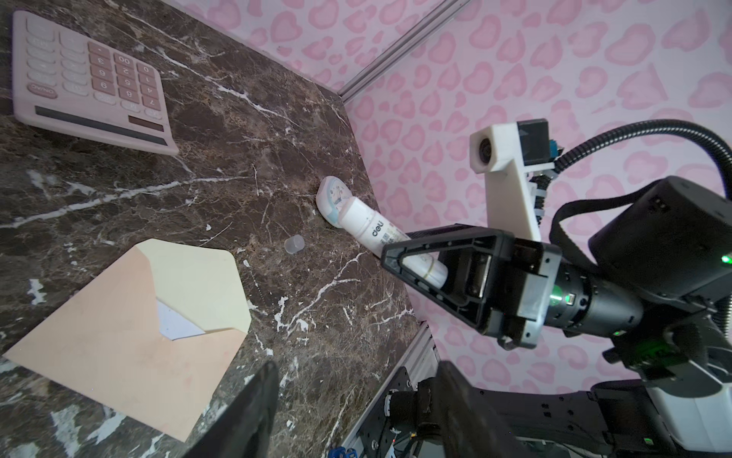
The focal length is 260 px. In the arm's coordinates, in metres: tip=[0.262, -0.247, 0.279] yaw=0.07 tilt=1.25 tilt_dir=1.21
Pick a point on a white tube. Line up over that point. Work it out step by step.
White tube: at (362, 221)
Spot straight below the gripper: (121, 397)
Offset right in the image ≈ 0.038 m
Offset up in the image ≈ 0.095 m
Image right, in the arm's axes = (cos(yaw), sin(yaw)) = (cos(0.07), sin(0.07)) = (0.998, 0.070)
Image up, in the arm's axes = (-sin(yaw), cos(yaw)) = (-0.070, 0.998)
Move = offset right · image right + offset up · image up = 0.038 · (0.998, 0.070) + 0.095 · (-0.070, 0.998) = (0.031, 0.097) m
New position = tip + move = (0.262, -0.247) + (0.031, 0.097) = (0.293, -0.150) m
Distance to move = √(0.031² + 0.097²) = 0.102 m
Lined up before the move (within 0.02 m)? 0.102 ≥ 0.02, so no
